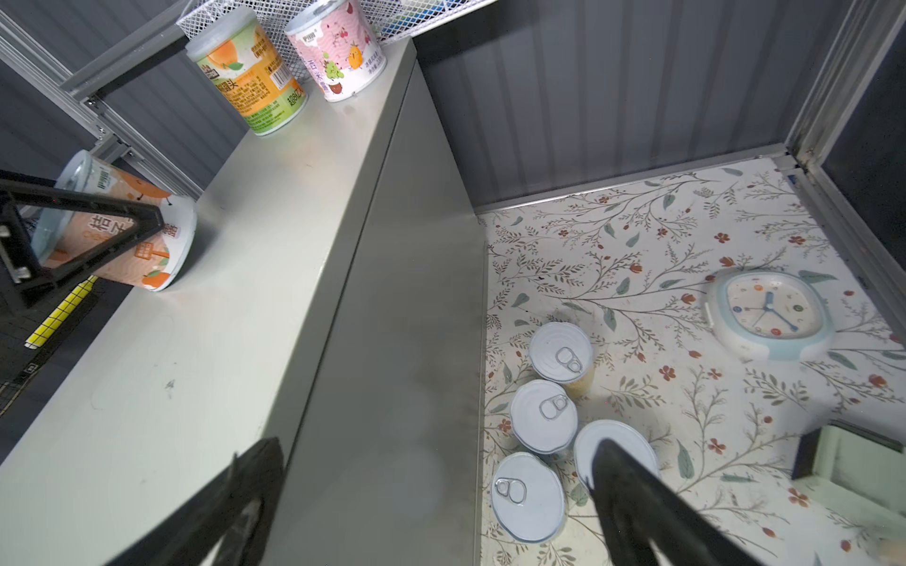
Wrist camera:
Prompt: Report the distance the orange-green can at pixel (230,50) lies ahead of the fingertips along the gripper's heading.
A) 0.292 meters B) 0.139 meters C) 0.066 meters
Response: A

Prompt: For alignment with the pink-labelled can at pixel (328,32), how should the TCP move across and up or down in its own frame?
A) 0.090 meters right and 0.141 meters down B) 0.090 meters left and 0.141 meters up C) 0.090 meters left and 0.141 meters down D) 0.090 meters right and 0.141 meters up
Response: B

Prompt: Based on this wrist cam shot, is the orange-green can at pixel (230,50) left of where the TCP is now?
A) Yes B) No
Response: A

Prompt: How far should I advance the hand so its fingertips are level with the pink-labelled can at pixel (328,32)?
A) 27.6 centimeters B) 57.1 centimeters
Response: A

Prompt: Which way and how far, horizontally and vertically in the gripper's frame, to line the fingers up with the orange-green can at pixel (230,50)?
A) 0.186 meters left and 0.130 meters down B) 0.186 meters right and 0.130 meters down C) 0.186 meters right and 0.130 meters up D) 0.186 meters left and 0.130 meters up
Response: D

